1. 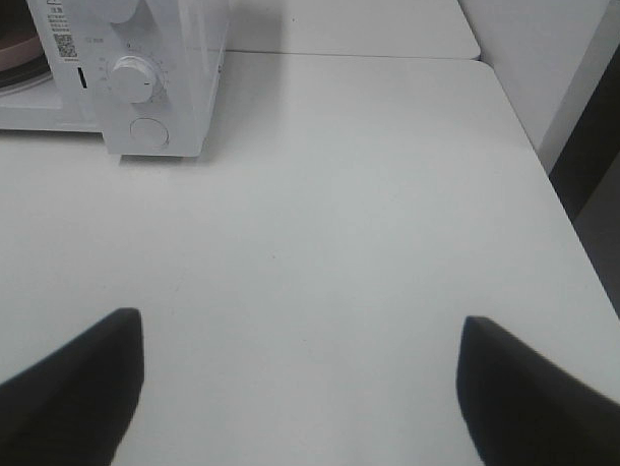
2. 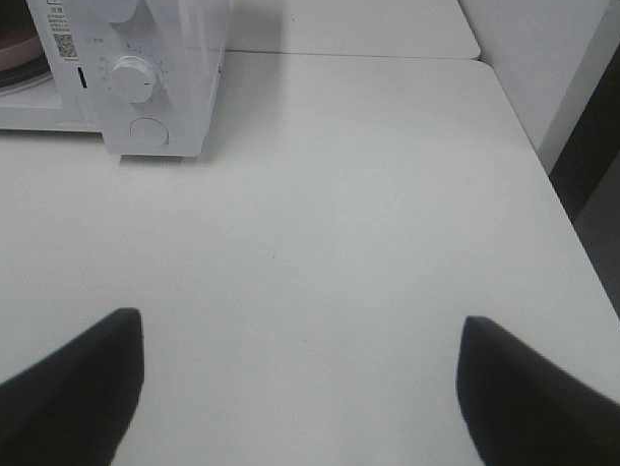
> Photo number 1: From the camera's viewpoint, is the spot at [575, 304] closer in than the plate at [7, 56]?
yes
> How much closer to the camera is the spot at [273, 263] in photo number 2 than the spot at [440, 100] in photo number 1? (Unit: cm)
18.0 cm
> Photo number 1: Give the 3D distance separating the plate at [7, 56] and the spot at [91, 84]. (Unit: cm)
13.7 cm
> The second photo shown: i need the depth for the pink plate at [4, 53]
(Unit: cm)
50.8 cm
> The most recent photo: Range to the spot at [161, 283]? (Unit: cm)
42.6 cm
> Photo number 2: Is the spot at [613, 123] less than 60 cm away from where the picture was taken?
no
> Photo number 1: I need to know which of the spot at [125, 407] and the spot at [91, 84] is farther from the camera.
the spot at [91, 84]
